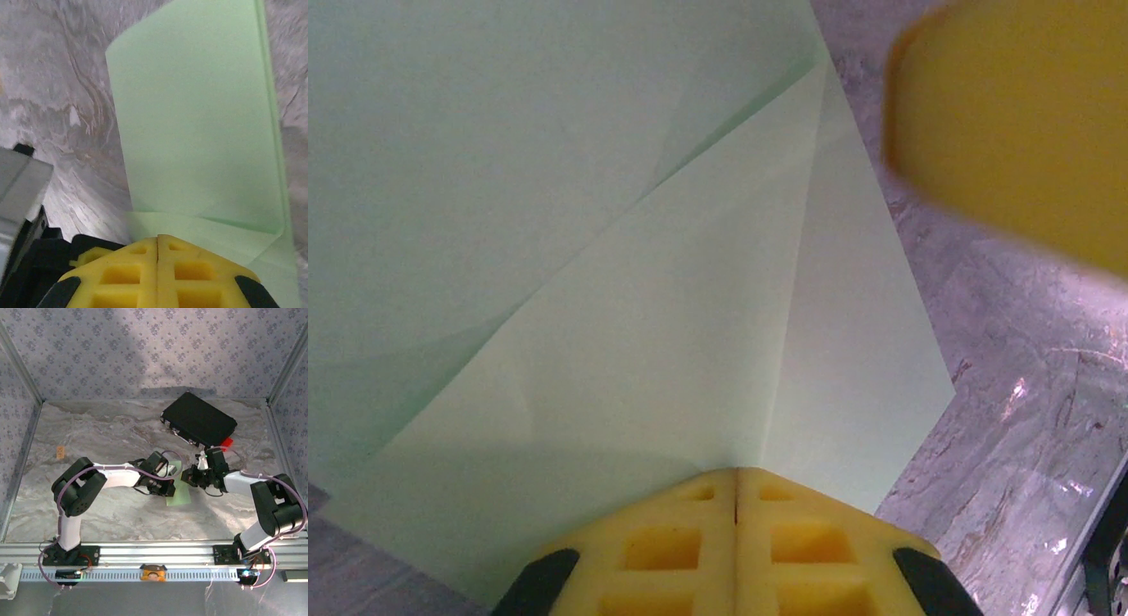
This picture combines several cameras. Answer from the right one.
[request] What depth would a depth sensor at the camera report for the paper @ (x=629, y=321)?
[A] 123 millimetres
[B] 77 millimetres
[reply] [B] 77 millimetres
[request] Depth of the surface at (x=888, y=439) from the viewer?
[A] 123 millimetres
[B] 380 millimetres
[C] 668 millimetres
[D] 216 millimetres
[reply] [A] 123 millimetres
[request] Ranking the surface at (x=621, y=395) and the surface at (x=907, y=222) by distance from the camera, which comes out farther?
[A] the surface at (x=907, y=222)
[B] the surface at (x=621, y=395)
[reply] [A] the surface at (x=907, y=222)
[request] I want to know how far the surface at (x=990, y=579) is from the camera.
[A] 175 millimetres
[B] 280 millimetres
[reply] [A] 175 millimetres
